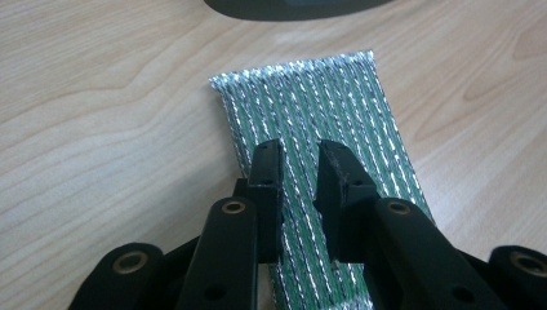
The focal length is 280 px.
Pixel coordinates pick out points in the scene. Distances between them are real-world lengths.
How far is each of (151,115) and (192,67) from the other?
36 mm

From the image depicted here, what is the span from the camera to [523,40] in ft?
0.661

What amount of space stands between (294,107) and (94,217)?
0.358ft

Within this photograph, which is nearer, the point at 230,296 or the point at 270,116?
the point at 230,296

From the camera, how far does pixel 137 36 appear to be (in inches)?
6.29

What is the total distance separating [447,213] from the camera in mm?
156

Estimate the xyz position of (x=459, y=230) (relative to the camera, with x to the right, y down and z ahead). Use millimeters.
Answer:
(103, 42, 154)

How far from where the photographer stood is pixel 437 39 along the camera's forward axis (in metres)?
0.190

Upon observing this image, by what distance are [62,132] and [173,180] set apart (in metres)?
0.061

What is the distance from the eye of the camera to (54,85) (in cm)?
14.5

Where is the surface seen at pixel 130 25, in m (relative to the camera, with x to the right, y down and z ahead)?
(-0.083, -0.075, 0.161)

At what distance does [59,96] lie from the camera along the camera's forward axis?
0.473ft

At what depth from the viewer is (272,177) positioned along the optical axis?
8.1 cm

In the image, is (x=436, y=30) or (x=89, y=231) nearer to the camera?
(x=89, y=231)

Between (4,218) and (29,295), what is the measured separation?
0.036 meters

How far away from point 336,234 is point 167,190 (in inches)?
3.59

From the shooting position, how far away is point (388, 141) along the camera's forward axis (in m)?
0.146

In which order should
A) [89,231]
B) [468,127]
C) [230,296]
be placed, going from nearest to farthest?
[230,296] → [89,231] → [468,127]

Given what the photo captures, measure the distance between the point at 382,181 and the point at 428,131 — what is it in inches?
2.30

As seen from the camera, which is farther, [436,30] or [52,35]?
[436,30]

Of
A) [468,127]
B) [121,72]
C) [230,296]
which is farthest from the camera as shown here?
[468,127]

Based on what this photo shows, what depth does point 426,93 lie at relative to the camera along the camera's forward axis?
0.176 meters

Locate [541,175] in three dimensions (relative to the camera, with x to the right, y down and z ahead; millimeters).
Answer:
(165, 12, 172)
